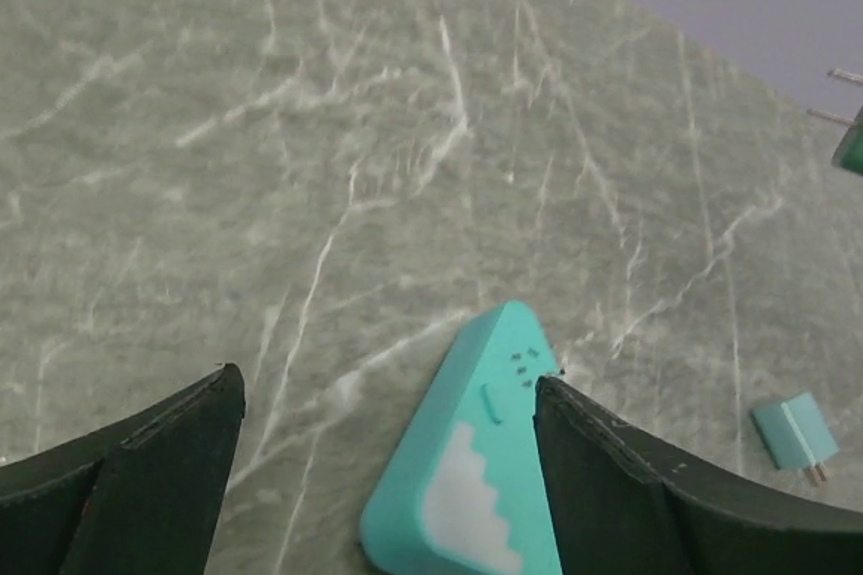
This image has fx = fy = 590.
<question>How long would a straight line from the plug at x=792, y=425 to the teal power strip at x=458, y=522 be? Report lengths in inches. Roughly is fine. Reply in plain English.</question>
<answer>Roughly 11in.</answer>
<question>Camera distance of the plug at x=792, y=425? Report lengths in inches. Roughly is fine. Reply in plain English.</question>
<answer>Around 15in.</answer>
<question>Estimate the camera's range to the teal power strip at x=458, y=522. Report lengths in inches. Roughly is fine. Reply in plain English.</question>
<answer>That's 8in.</answer>
